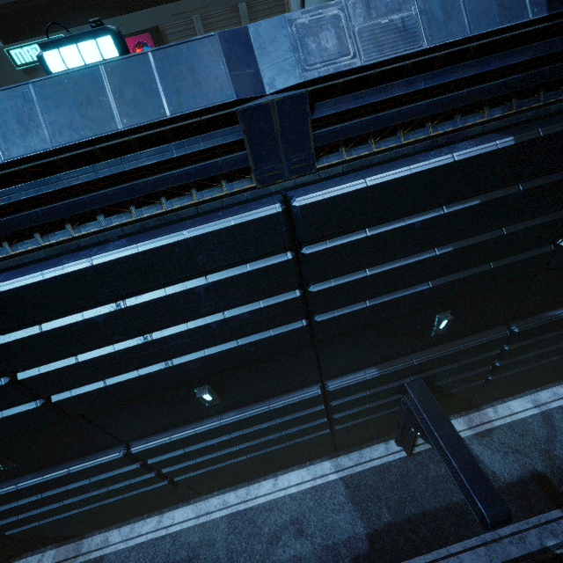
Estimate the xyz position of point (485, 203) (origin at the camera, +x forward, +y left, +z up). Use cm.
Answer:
(524, -379, 145)

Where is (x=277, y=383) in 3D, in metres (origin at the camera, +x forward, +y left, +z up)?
(7.86, 0.11, -2.84)

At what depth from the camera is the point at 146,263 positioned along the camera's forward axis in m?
4.52

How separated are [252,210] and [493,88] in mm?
4240

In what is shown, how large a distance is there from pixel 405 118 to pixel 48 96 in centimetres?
508

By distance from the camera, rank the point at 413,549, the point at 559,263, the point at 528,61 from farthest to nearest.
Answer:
the point at 413,549, the point at 559,263, the point at 528,61

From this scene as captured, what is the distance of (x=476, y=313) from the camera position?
25.7 feet

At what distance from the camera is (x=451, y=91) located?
4.45 meters

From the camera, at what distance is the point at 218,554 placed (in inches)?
415

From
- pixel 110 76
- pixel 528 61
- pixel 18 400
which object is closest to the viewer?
pixel 110 76

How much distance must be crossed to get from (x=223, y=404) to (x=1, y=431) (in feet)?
16.1

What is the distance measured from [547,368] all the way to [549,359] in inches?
25.5

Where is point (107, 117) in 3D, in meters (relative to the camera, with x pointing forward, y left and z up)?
(3.79, 2.34, 2.21)

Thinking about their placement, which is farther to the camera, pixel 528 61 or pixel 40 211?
pixel 528 61

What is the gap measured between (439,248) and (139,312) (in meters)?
6.00

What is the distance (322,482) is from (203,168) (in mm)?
12693

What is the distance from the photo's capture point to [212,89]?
3.85 metres

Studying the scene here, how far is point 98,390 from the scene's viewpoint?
6141 millimetres

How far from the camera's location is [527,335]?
8.83 m

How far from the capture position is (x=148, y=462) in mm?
8719

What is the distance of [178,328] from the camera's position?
220 inches

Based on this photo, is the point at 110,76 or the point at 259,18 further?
the point at 259,18
